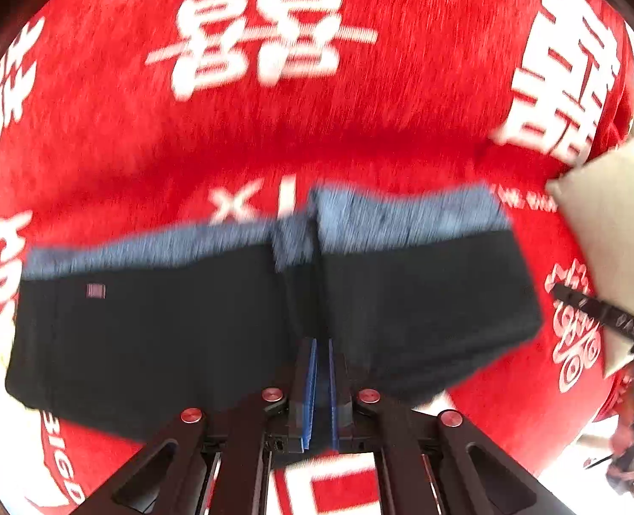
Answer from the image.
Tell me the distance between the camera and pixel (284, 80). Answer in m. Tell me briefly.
Pixel (284, 80) lies at roughly 0.190 m from the camera.
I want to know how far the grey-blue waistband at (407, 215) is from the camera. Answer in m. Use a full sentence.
The camera is separated from the grey-blue waistband at (407, 215) by 0.226 m.
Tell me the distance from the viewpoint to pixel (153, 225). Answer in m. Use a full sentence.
The estimated depth of pixel (153, 225) from the camera is 0.264 m.
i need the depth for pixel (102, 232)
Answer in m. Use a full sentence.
Seen from the camera, pixel (102, 232) lies at a depth of 0.242 m.
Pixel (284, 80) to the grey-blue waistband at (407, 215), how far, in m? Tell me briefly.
Pixel (284, 80) and the grey-blue waistband at (407, 215) are 0.165 m apart.
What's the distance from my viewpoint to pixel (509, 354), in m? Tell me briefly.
The picture puts pixel (509, 354) at a depth of 0.209 m.
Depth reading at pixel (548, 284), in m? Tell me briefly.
In camera coordinates, pixel (548, 284) has a depth of 0.254 m.
